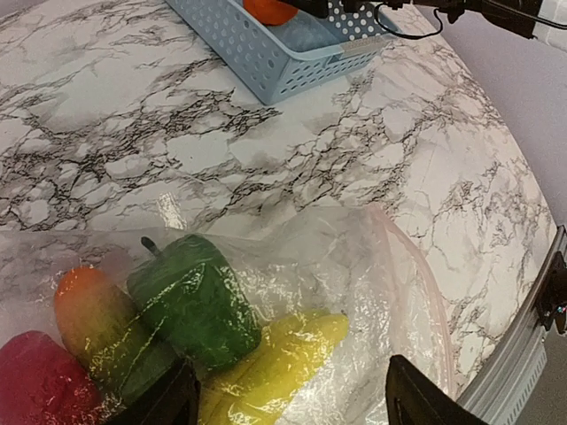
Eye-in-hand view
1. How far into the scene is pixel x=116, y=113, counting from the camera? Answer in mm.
241 mm
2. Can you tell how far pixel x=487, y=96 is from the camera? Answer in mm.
545 mm
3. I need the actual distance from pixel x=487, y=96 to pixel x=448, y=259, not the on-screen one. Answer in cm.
47.8 cm
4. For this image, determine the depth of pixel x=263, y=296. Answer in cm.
23.6 cm
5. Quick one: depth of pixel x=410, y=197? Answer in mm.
331 mm
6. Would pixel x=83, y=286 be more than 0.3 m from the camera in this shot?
No
